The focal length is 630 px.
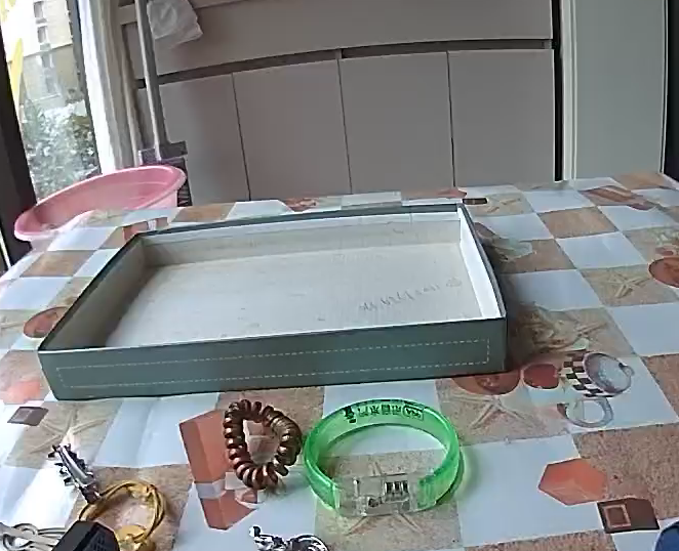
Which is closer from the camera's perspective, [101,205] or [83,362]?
[83,362]

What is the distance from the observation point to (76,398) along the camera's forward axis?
1.231 feet

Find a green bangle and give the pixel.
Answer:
[383, 458]

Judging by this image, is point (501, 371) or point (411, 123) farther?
point (411, 123)

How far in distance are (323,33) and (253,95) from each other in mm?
253

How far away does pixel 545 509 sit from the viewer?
25.2 centimetres

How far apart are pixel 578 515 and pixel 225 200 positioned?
1.645m

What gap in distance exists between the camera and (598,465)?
10.67 inches

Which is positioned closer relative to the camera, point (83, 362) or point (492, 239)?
point (83, 362)

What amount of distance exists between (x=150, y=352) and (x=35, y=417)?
3.65 inches

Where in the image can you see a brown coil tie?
(258, 447)

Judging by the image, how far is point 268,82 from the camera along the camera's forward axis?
164.8cm

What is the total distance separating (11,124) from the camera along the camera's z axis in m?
1.274

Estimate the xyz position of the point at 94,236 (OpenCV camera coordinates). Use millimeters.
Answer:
(-268, -48, 656)

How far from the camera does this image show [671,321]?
1.254 feet

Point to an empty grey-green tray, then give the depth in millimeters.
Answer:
(278, 361), 355 millimeters

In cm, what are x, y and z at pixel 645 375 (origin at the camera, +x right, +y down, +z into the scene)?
(17.7, 5.5, 33.2)

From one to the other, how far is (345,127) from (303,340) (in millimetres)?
1415

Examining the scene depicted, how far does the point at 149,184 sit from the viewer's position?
1.442 meters

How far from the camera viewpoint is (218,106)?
5.506 feet
